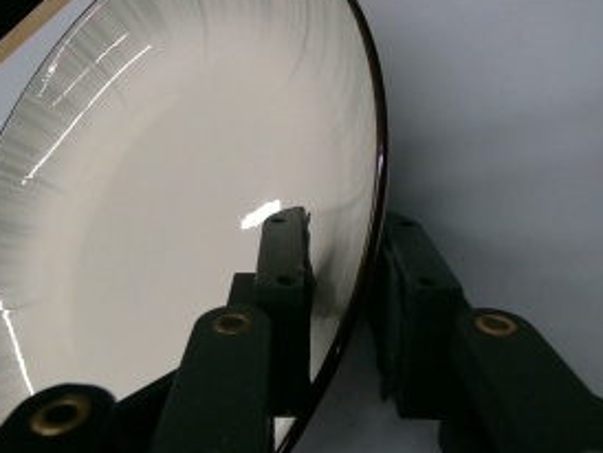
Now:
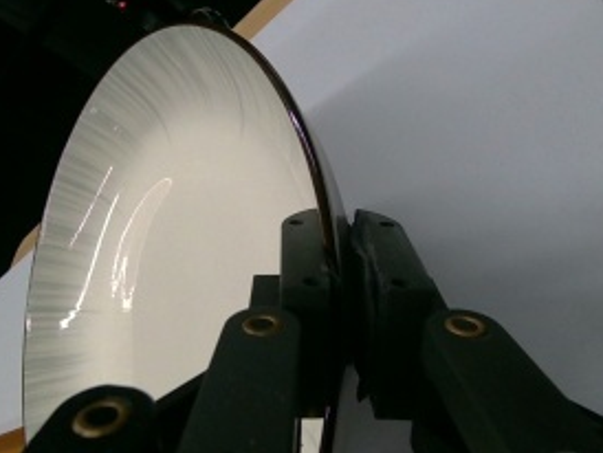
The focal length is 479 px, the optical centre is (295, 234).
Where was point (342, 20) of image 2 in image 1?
out of view
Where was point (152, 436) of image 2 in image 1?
on the gripper
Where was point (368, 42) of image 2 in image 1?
out of view
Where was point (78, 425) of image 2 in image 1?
on the gripper
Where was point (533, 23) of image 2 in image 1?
out of view
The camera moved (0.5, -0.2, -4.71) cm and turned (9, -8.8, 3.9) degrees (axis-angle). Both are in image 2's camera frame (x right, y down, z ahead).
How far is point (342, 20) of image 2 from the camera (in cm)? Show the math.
In image 1: out of view, so can't triangulate
Depth: about 25.1 cm
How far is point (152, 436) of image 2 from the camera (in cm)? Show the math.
In image 1: it moves with the camera, so can't triangulate
Depth: about 5.5 cm
